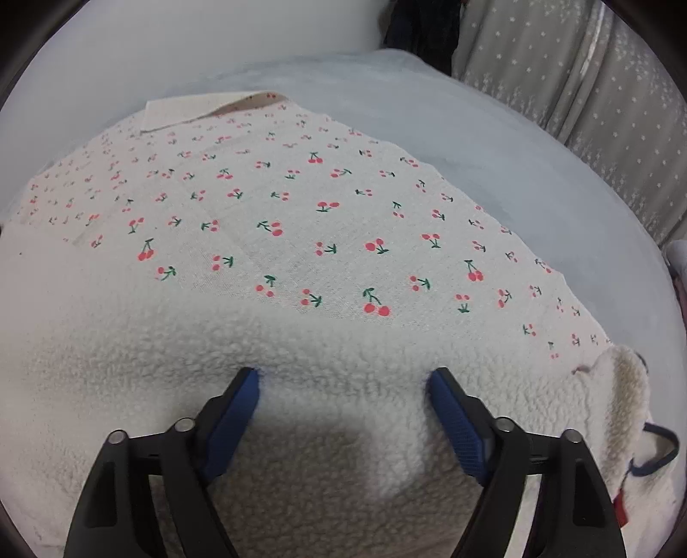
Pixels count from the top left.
Tell me how far into the scene the surface at column 311, row 386 sits, measured from the camera. Give it in cm.
10.5 cm
Tell me how far into the scene the surface at column 168, row 398 sits, measured from the camera. Give it in cm.
9.1 cm
Tell me how far into the scene the surface at column 408, row 148 sits, measured from the camera. Give it in cm.
24.4 cm
Tell me how far into the scene the surface at column 412, row 406 sits, measured from the camera. Give it in cm.
10.3 cm
Tell me how far into the scene the surface at column 454, row 153 sits, measured from the camera. Give it in cm.
26.1 cm
Tell me how far into the scene the surface at column 453, row 389 sits, measured from the camera. Give it in cm.
9.2 cm
Would you say the surface at column 571, row 321 lies more than 6.7 cm from where the camera is?
yes
Kindly provide the distance between the surface at column 408, row 148 and the surface at column 168, row 398. Give it in cm.
29.5 cm
